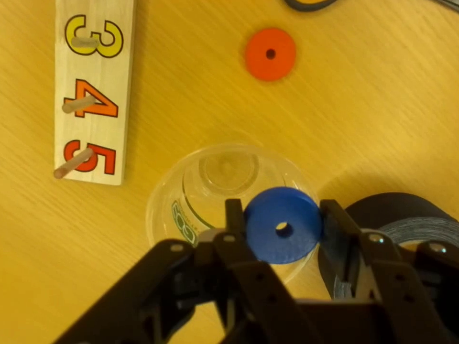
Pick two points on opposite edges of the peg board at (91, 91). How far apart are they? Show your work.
Physical size ~ 5.5 cm
Edges: (54, 91), (130, 93)
Size in the image = sqrt((130 - 54)**2 + (93 - 91)**2) = 76 px
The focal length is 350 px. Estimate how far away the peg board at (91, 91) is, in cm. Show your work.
Depth = focal length * physical size / size in the image = 350 * 5.5 / 76 = 25.3 cm
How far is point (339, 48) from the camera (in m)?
0.261
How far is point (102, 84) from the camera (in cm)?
25.7
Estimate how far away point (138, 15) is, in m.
0.253
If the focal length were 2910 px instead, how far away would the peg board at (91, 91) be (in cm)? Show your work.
Depth = focal length * physical size / size in the image = 2910 * 5.5 / 76 = 210.6 cm
